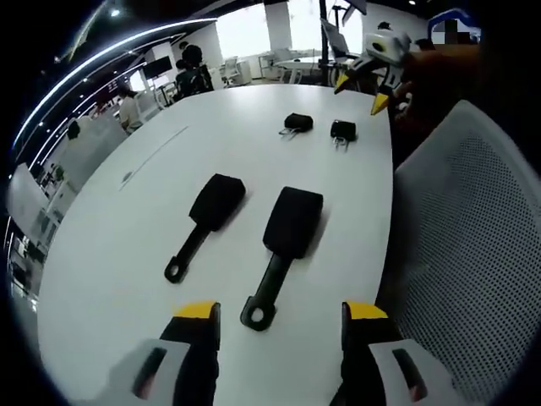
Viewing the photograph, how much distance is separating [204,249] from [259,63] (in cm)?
469.0

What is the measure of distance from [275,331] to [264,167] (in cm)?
22.1

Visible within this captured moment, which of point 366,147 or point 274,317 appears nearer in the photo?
point 274,317

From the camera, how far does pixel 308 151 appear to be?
283 millimetres

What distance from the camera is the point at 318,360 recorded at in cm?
12.2

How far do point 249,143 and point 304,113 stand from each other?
0.556ft

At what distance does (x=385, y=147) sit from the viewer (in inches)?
11.24

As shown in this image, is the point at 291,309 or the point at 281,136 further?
the point at 281,136

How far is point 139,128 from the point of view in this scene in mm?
522

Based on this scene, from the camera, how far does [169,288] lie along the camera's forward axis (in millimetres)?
170

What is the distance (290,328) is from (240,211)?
15.1 cm

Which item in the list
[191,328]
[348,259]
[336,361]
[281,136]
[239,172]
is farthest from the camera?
[281,136]

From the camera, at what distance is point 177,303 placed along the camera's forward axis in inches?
6.33

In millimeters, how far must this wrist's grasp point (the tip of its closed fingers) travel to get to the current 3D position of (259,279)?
63

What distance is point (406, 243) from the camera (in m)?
0.178

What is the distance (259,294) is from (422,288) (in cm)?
16.5

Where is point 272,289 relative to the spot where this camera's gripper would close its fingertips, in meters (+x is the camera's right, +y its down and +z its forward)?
(-0.009, 0.014, 0.049)

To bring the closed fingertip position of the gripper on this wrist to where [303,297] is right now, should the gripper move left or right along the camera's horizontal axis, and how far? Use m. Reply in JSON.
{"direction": "right", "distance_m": 0.021}

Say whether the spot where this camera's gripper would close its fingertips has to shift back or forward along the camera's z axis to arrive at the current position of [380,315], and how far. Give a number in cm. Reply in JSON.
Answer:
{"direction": "back", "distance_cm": 4.1}

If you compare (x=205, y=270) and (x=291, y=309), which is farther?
(x=205, y=270)

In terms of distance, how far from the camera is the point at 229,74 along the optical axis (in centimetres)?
304.4

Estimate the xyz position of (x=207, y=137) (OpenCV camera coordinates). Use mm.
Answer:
(-157, -173, 348)

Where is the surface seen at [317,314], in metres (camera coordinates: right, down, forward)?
(0.037, 0.094, 0.149)

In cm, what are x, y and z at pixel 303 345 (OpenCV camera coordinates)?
(2.3, 12.1, 13.3)

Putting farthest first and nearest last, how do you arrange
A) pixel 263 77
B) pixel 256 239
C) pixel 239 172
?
pixel 263 77, pixel 239 172, pixel 256 239

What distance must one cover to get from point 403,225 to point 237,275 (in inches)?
8.52

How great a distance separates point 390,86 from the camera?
0.209m
